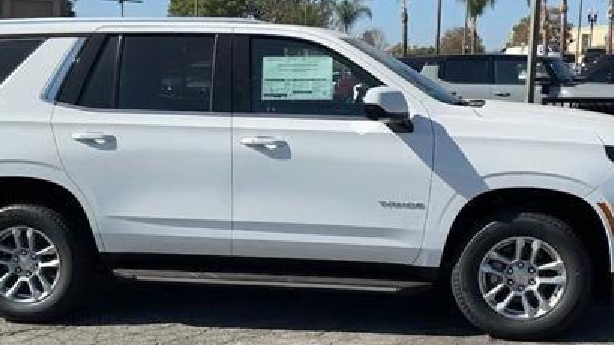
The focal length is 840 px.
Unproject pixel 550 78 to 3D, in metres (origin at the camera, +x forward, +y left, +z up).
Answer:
(15.20, -4.30, 1.66)

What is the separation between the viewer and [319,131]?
16.7ft

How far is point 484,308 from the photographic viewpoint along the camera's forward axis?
5.16 metres

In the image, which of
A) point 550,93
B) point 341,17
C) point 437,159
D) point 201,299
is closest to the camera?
point 437,159

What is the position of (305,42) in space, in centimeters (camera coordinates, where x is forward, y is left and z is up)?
(530, 1, 81)

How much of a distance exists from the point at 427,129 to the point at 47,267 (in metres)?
2.59

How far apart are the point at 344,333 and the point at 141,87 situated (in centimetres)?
204

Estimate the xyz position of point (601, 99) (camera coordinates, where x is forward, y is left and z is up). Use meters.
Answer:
(13.74, -4.69, 1.16)

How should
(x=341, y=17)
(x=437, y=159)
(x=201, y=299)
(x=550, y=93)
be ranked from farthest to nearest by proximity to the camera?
(x=341, y=17), (x=550, y=93), (x=201, y=299), (x=437, y=159)

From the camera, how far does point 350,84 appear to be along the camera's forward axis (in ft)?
17.1

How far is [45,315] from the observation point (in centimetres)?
542

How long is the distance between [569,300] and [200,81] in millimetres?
2609

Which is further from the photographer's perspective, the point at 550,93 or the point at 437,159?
the point at 550,93

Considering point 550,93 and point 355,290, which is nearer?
point 355,290

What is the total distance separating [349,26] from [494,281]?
4616 cm

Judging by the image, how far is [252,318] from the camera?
18.6 ft

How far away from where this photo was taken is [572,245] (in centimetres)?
503

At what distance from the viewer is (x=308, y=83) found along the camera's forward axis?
17.2 feet

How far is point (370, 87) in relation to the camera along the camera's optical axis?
519cm

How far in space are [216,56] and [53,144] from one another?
1179 millimetres

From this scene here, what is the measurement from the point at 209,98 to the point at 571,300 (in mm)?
2503

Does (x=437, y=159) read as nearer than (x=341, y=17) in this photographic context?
Yes

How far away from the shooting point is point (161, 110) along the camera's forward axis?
5.26 metres
